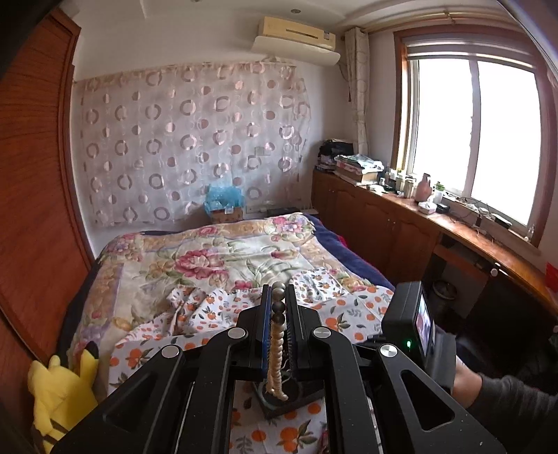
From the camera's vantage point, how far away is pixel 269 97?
1733 millimetres

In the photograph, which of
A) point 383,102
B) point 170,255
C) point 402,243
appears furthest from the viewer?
point 383,102

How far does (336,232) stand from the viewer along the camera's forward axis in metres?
2.107

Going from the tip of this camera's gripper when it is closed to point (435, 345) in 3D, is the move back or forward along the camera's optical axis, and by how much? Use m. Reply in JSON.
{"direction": "forward", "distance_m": 0.026}

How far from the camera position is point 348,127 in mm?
2038

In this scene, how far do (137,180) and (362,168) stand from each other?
1982 millimetres

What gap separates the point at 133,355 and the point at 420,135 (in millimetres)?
2314

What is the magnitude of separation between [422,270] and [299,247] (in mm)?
886

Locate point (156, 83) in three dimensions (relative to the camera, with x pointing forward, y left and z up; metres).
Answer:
(1.278, 1.069, 1.344)

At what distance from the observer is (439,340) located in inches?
6.66

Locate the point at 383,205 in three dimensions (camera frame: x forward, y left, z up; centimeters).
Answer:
(148.3, -80.0, 24.6)

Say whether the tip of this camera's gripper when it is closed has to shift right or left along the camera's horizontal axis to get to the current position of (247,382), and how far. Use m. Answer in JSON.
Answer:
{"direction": "left", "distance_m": 0.053}

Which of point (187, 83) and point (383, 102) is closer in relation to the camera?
point (187, 83)

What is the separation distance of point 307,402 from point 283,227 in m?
1.248

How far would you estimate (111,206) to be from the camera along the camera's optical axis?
5.190 ft

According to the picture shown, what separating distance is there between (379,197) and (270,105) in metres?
1.306

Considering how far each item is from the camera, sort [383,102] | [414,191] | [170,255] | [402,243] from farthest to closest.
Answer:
[383,102] → [414,191] → [402,243] → [170,255]

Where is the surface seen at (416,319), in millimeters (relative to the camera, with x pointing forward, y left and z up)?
(147, -118, -70)

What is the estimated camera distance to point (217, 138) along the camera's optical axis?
176.6 cm

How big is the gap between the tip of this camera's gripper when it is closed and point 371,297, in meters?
0.452

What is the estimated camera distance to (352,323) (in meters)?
0.427

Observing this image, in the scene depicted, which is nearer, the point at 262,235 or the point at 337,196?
the point at 262,235

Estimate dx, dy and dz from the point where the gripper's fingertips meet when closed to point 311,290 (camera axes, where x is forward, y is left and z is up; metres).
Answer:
(0.784, -0.144, -0.194)

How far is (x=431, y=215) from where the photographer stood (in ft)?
3.863

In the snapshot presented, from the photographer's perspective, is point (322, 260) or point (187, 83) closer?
point (322, 260)

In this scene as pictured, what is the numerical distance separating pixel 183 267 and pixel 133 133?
1375mm

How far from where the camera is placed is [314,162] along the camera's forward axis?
223.6 cm
